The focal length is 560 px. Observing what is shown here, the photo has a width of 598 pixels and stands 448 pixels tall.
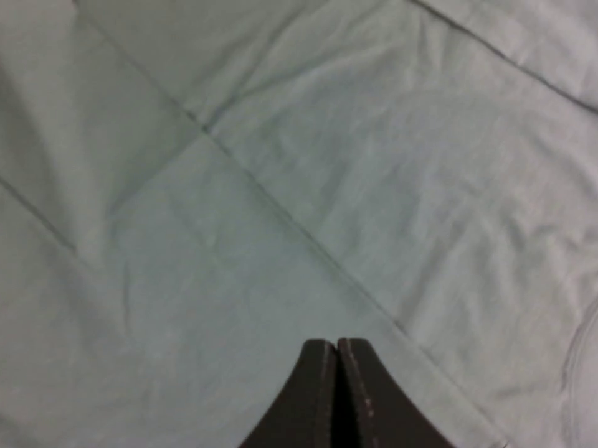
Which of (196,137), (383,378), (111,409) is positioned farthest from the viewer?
(196,137)

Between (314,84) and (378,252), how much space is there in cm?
11.4

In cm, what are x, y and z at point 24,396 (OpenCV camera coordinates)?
(-14.2, 8.9, 29.8)

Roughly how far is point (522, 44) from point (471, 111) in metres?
0.062

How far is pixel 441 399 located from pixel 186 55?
257mm

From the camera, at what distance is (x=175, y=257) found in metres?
0.323

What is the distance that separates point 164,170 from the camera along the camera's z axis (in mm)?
337

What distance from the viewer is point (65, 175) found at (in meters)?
0.331

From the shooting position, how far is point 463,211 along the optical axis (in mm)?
346

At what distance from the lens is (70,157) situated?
335 mm

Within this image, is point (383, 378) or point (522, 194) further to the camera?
point (522, 194)

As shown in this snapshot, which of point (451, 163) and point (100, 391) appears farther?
point (451, 163)

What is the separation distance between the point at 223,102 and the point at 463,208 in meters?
0.161

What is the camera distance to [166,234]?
0.327m

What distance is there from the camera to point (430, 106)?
14.23 inches

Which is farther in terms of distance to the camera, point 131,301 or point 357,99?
point 357,99

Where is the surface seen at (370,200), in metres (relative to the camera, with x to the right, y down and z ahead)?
(0.043, -0.014, 0.343)

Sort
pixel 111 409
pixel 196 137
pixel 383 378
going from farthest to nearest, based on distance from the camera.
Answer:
pixel 196 137 > pixel 111 409 > pixel 383 378

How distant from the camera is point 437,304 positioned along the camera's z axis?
1.081 ft

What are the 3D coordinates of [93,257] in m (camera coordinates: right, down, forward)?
(-0.114, 0.019, 0.320)

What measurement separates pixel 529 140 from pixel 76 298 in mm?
289

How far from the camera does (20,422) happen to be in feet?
0.965

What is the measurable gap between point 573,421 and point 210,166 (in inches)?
10.14
